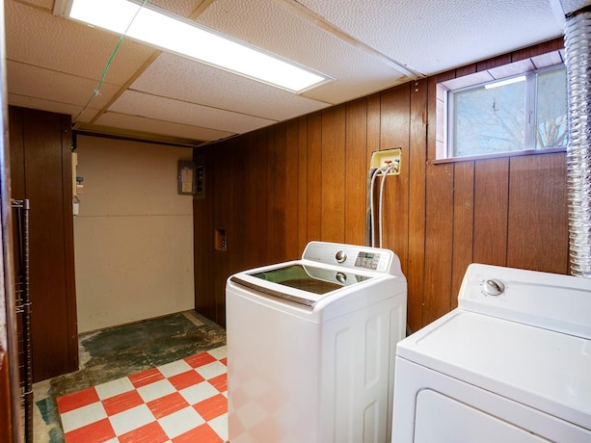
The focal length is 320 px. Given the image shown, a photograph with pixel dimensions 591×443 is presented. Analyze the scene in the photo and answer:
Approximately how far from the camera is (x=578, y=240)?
3.74ft

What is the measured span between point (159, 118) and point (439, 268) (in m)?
2.30

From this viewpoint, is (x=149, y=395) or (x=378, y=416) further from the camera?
(x=149, y=395)

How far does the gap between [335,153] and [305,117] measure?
0.44 metres

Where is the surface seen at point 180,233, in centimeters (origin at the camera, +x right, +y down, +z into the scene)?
(-142, 15, 396)

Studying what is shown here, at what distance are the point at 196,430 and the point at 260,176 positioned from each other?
1952mm

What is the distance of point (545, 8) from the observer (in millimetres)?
1069

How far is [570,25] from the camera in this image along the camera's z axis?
1.11 meters

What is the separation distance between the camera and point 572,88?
1129 mm

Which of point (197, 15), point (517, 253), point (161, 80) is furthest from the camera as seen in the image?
point (161, 80)

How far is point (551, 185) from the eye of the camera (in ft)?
4.24

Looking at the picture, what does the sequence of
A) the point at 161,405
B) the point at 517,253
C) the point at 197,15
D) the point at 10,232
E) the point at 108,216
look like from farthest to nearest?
the point at 108,216 → the point at 161,405 → the point at 517,253 → the point at 197,15 → the point at 10,232

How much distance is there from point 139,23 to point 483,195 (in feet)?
5.42

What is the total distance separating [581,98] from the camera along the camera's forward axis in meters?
1.11

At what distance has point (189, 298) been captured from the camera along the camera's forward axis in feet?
13.4

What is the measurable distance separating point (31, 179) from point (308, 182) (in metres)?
2.10

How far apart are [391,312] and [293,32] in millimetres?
1345

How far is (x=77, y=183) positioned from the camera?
9.75ft

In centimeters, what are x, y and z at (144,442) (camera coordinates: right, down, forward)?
(-88, 129, 186)

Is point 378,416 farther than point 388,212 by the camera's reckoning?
No

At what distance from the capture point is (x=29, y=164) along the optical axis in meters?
2.44

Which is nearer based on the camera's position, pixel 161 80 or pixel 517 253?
pixel 517 253

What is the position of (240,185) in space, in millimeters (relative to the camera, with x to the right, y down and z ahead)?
(-538, -355, 3135)
